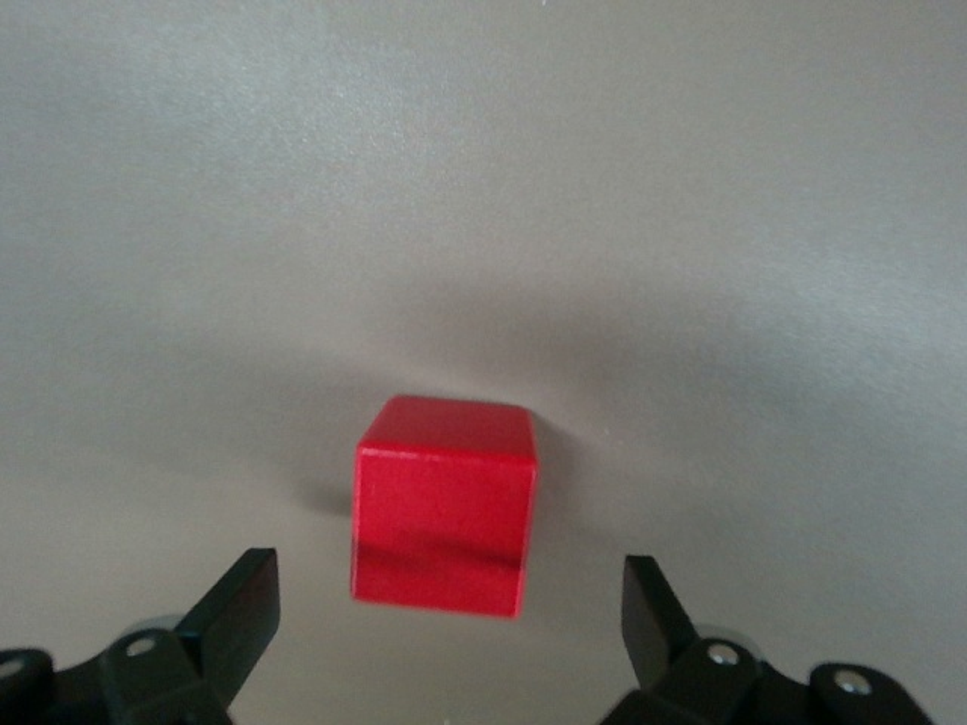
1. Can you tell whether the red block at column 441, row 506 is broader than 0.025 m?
Yep.
